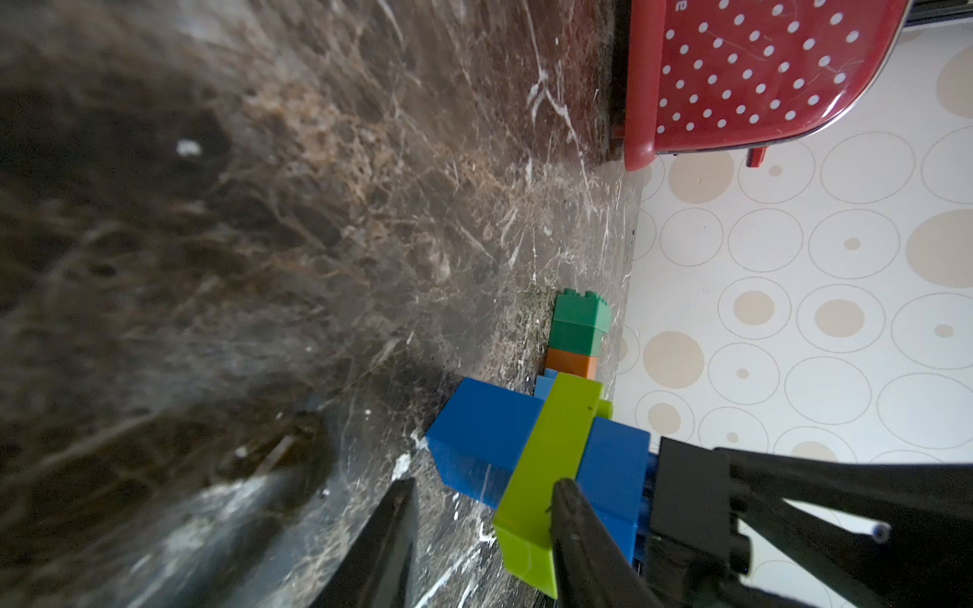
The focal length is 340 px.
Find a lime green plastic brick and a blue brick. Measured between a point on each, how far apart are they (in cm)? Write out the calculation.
Lime green plastic brick: pixel (552, 454), depth ≈ 11.6 cm
Blue brick: pixel (481, 429), depth ≈ 13.1 cm
Offset across the image ≈ 2.4 cm
Depth offset = 13.1 − 11.6 = 1.5 cm
Total distance = √(offset across the image² + depth offset²) = √(2.4² + 1.5²) = 2.8 cm
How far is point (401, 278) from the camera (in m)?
0.111
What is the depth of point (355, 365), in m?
0.099
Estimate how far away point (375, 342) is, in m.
0.105
